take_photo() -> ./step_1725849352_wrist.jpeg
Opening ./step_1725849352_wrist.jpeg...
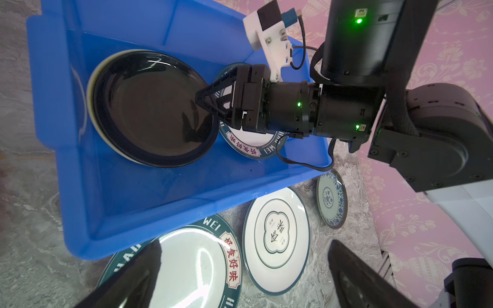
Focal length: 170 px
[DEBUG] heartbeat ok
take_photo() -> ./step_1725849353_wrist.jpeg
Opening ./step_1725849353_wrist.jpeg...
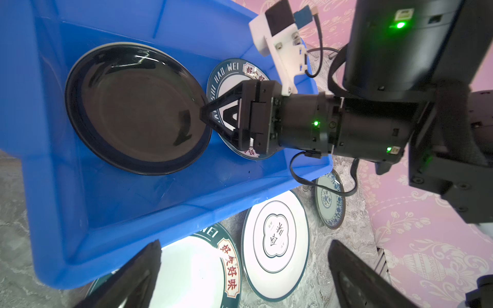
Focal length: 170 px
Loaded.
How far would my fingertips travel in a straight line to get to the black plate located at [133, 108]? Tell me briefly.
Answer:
The gap is 19.6cm.
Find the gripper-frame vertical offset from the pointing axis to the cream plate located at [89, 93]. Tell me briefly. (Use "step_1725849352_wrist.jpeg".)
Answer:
That's 5.6cm up, gripper frame.
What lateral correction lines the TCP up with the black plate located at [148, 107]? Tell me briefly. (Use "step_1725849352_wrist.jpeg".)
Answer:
12.2cm left to line up with the black plate located at [148, 107].
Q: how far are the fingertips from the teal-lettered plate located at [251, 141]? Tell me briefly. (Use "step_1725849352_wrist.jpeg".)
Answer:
The fingertips are 24.5cm from the teal-lettered plate located at [251, 141].
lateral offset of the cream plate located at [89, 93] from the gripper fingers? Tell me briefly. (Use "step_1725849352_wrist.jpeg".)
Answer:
16.6cm left to line up with the cream plate located at [89, 93].
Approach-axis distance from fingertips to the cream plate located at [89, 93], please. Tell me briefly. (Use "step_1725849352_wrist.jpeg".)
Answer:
Roughly 13.4cm ahead of the tips.
